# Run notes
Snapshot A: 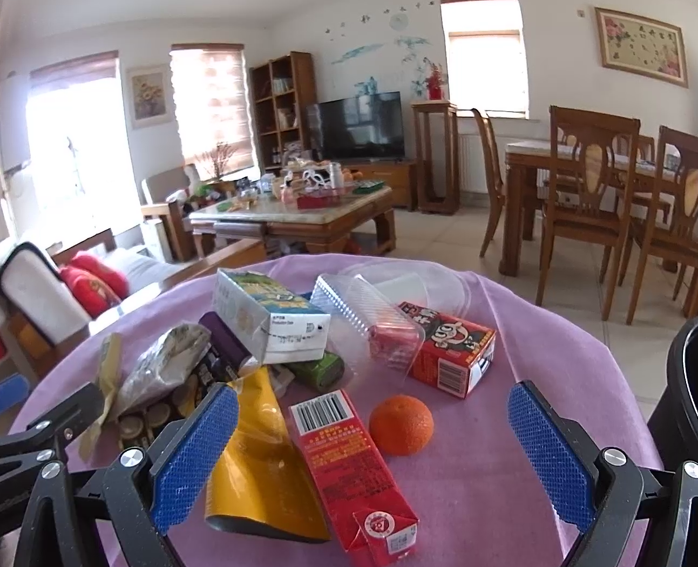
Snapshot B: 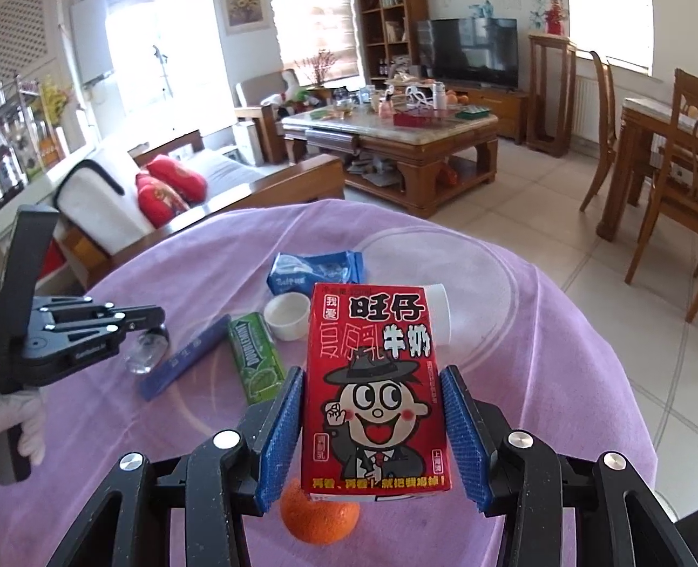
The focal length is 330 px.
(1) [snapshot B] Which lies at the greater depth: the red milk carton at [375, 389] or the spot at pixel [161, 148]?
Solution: the spot at pixel [161, 148]
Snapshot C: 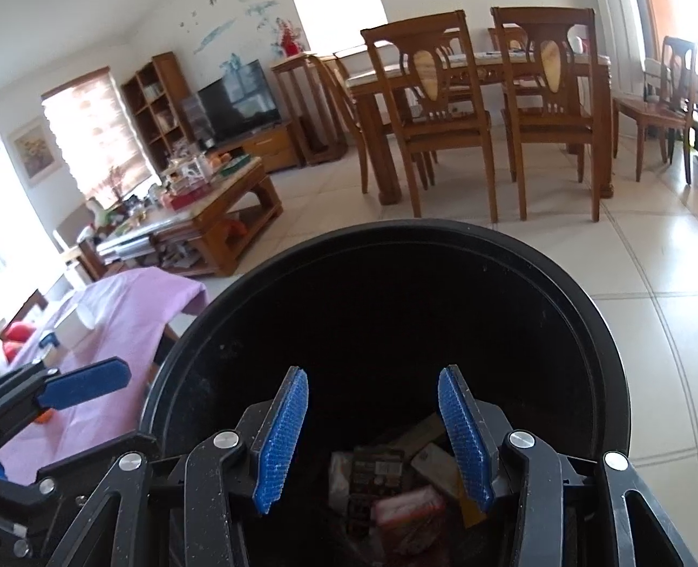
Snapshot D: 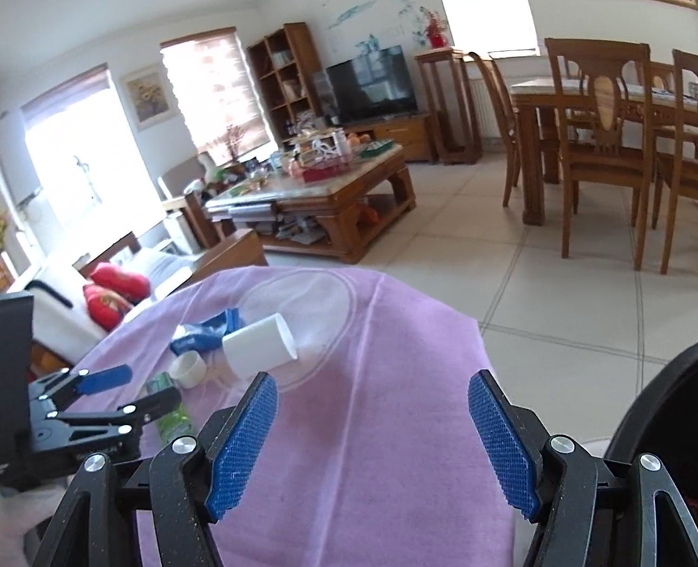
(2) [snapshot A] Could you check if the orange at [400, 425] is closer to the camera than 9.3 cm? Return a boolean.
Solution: false
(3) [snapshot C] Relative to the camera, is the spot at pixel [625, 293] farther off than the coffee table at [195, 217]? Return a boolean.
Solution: false
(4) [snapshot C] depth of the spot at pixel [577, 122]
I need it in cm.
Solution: 109 cm
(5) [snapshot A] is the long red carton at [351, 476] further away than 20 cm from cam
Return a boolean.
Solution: false
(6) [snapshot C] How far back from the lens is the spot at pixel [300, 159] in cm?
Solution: 304 cm
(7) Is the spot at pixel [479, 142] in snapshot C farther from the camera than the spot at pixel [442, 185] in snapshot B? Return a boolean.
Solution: false
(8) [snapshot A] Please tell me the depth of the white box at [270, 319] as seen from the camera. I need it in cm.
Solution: 17 cm
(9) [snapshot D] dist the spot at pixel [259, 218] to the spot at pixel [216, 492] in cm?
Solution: 203 cm
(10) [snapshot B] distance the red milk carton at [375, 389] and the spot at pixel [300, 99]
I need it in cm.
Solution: 321 cm
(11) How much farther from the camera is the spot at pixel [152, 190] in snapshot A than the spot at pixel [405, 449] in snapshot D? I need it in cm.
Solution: 266 cm
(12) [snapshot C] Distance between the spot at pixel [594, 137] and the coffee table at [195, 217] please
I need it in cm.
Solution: 197 cm
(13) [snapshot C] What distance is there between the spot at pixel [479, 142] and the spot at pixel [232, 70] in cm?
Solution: 306 cm
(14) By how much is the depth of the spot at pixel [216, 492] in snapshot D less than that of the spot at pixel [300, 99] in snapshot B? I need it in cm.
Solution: 269 cm
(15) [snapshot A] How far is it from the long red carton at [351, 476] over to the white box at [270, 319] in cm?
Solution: 9 cm
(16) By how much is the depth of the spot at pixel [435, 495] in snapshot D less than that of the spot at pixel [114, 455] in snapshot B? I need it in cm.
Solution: 4 cm
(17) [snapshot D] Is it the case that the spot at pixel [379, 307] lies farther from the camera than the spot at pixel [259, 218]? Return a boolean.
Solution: false
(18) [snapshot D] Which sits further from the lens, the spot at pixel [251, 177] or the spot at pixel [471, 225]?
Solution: the spot at pixel [251, 177]
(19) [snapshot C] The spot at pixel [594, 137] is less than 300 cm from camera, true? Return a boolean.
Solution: true
